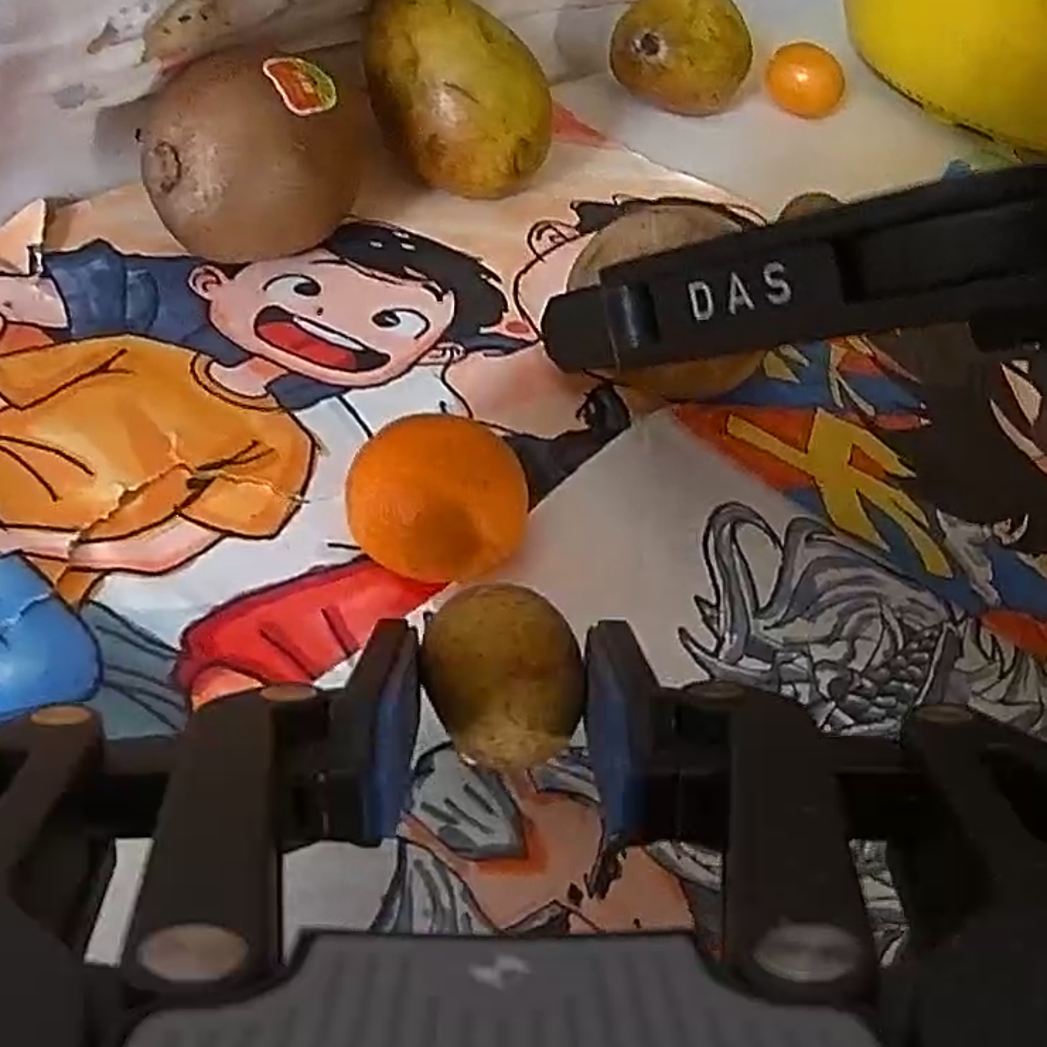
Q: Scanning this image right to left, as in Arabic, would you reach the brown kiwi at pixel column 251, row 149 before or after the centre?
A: after
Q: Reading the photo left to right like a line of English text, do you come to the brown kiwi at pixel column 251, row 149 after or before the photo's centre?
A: before
